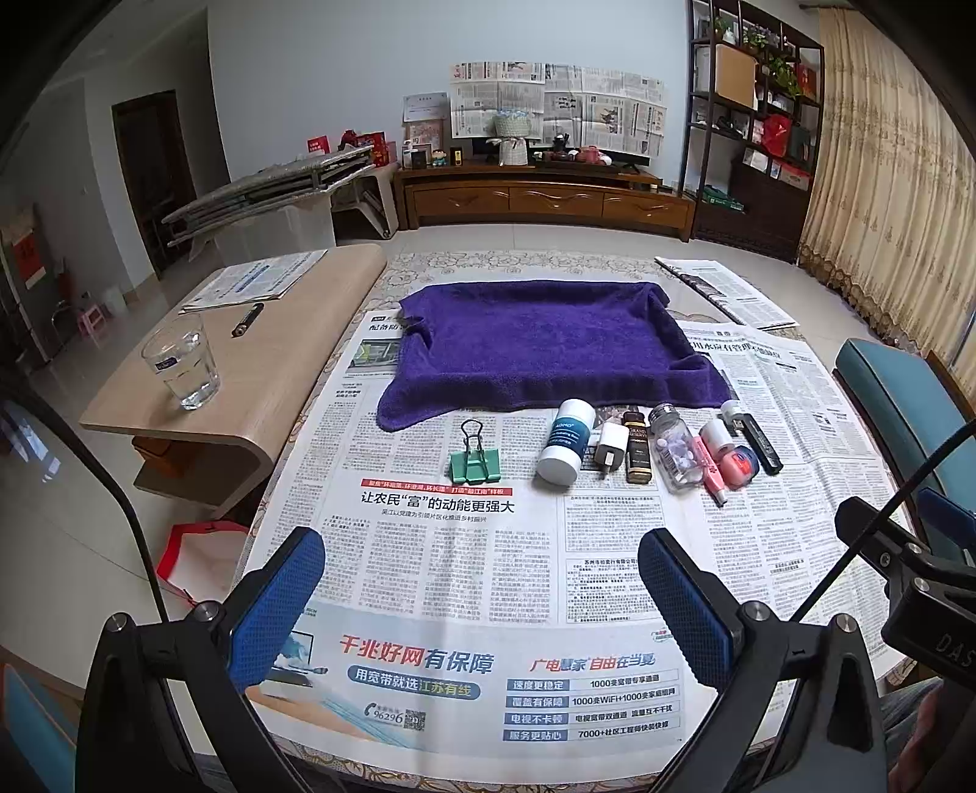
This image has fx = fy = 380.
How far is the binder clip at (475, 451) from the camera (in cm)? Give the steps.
Real size ≈ 4.0 cm
Edges: (451, 453), (497, 450)
Size in pixels = √((497 - 451)² + (453 - 450)²) = 46 px
Distance = focal length · real size / size in pixels = 380 · 4.0 / 46 = 33.0 cm
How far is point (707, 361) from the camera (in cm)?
36.8
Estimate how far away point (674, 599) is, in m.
0.081
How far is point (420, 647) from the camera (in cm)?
22.8
